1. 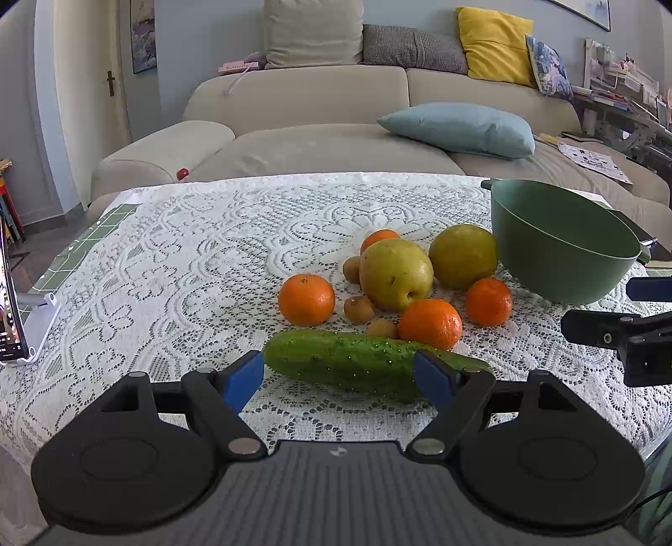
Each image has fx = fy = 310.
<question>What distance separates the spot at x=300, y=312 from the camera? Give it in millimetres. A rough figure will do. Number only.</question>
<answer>248</answer>
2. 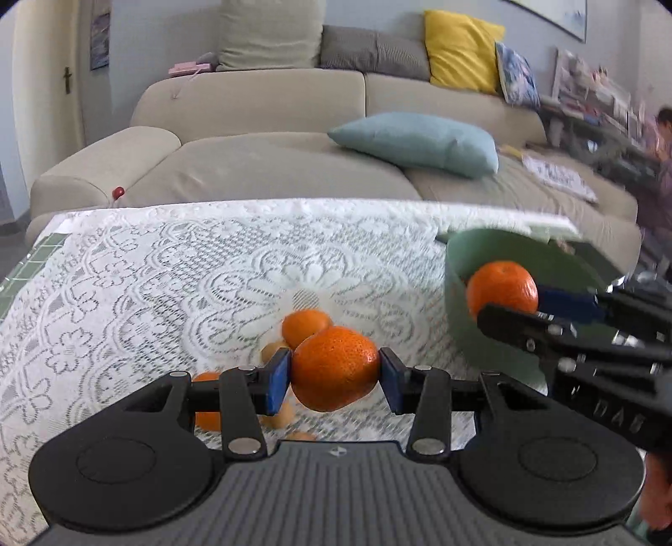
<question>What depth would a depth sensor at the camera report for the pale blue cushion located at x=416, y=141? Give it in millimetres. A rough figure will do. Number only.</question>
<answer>716</answer>
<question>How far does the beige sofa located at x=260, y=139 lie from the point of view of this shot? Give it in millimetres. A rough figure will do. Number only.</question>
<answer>892</answer>
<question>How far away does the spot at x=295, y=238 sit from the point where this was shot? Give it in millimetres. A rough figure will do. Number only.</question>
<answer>437</answer>
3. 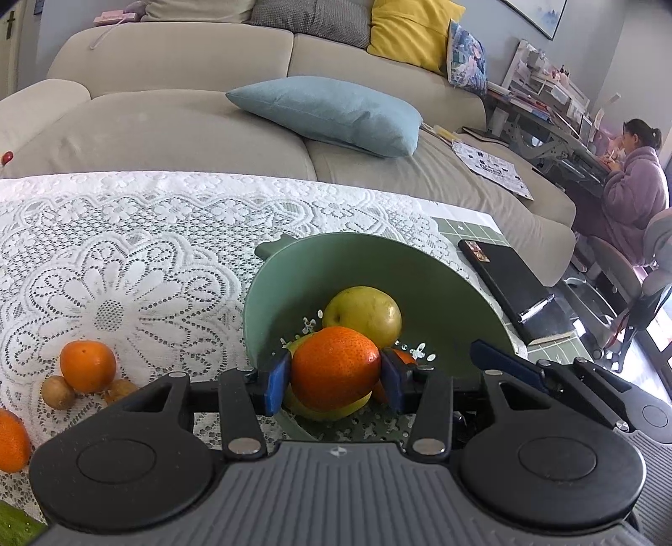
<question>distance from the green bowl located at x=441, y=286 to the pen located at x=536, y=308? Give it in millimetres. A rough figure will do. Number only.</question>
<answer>230</answer>
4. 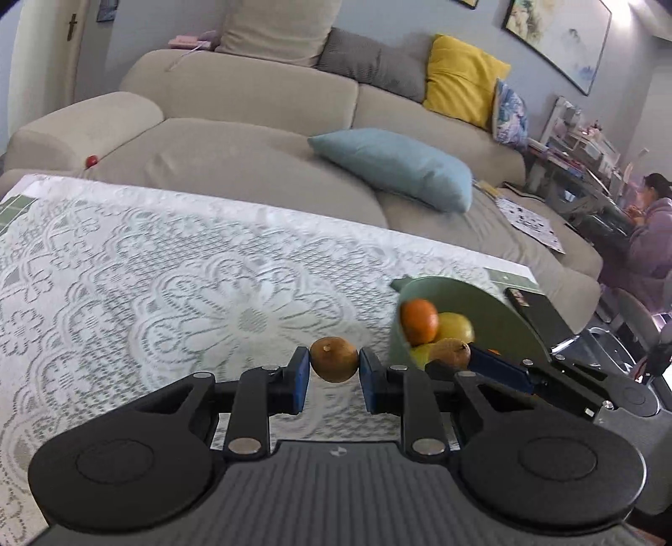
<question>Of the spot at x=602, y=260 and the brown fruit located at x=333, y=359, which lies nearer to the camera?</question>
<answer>brown fruit located at x=333, y=359</answer>
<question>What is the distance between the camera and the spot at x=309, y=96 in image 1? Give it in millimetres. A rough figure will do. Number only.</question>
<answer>1142</answer>
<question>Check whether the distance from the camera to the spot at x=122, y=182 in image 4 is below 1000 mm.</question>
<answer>yes</answer>
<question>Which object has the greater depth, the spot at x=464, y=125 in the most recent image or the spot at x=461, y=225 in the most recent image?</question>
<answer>spot at x=464, y=125 in the most recent image</answer>
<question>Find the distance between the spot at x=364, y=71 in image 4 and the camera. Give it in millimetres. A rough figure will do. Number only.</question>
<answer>1090</answer>
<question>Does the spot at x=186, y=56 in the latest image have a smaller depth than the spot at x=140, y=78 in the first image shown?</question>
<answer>yes</answer>
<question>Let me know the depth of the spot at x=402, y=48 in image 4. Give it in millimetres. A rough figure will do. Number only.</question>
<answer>1131</answer>
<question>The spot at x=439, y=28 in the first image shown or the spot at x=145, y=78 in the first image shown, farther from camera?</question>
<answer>spot at x=145, y=78 in the first image shown</answer>
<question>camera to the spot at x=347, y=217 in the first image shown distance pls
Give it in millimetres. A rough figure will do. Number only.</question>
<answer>434</answer>
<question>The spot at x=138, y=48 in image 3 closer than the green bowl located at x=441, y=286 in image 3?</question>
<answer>no</answer>
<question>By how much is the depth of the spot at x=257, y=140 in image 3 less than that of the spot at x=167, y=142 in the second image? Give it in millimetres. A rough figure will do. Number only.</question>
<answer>371</answer>
